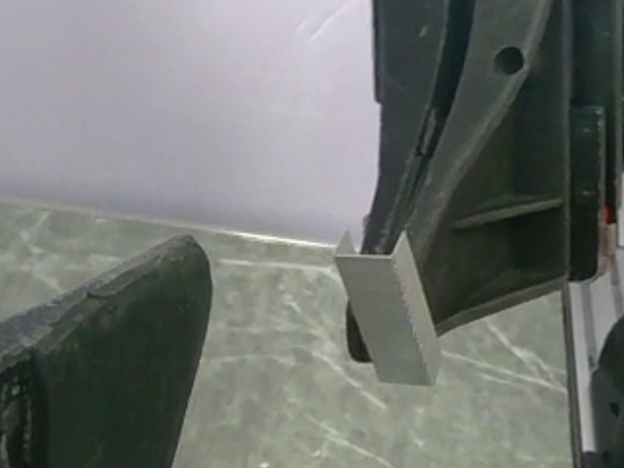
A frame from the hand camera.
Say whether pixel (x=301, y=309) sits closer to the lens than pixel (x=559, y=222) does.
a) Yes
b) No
b)
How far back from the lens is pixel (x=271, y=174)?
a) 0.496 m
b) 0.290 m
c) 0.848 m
c)
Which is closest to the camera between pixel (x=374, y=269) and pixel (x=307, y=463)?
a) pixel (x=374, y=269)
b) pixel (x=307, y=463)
a)
